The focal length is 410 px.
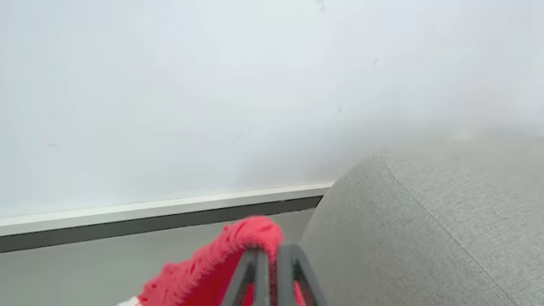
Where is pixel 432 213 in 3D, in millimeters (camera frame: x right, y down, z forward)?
(189, 71, 483)

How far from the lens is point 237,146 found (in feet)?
2.431

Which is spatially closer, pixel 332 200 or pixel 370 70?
pixel 332 200

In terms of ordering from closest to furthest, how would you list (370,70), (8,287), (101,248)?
(8,287)
(101,248)
(370,70)

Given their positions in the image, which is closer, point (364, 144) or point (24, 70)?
point (24, 70)

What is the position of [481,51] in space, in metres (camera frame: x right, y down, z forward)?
(0.433, -0.208, 0.898)

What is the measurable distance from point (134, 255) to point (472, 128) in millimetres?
881

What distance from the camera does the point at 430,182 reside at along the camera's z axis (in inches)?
20.29

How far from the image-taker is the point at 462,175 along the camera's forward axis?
0.528 meters

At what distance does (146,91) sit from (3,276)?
1.180 ft

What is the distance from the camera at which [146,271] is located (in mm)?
684

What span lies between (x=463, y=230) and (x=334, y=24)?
0.380 metres

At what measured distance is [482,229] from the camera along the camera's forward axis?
459mm

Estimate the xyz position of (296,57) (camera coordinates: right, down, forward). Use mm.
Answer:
(39, -148, 686)

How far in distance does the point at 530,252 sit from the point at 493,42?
595 millimetres

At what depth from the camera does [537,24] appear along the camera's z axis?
0.930 metres

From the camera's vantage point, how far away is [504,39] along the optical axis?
2.984ft

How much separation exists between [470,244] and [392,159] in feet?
0.501

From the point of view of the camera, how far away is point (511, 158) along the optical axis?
58.9cm

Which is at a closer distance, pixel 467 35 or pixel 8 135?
pixel 8 135

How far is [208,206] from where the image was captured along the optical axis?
780 millimetres

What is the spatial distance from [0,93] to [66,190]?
0.585 ft

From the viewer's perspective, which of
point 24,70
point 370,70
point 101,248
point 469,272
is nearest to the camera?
point 469,272
